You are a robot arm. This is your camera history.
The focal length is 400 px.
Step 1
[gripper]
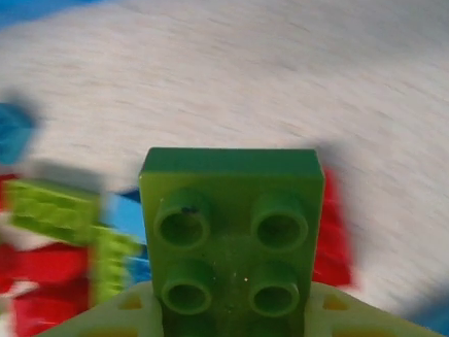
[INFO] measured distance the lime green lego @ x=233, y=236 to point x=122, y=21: 23cm
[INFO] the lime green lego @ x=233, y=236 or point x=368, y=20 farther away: Point x=368, y=20
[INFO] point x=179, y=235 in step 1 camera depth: 7cm
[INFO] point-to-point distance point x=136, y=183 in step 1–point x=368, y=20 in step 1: 17cm
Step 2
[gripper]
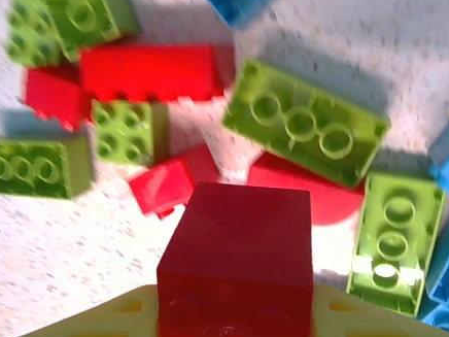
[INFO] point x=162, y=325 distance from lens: 8cm
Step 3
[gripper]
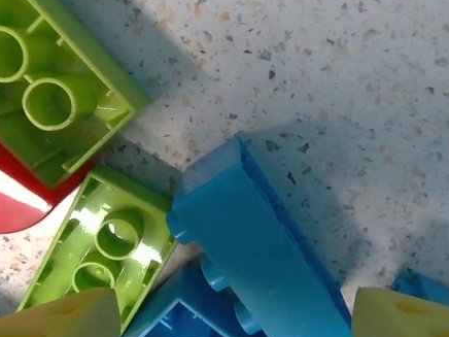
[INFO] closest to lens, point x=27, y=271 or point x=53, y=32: Point x=53, y=32
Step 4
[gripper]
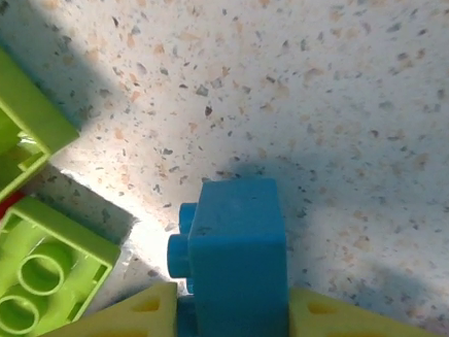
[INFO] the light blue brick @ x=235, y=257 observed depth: 8cm
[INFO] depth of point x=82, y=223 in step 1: 26cm
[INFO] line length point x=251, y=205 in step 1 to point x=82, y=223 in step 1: 22cm
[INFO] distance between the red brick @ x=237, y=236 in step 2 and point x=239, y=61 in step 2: 12cm
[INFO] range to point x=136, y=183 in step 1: 27cm
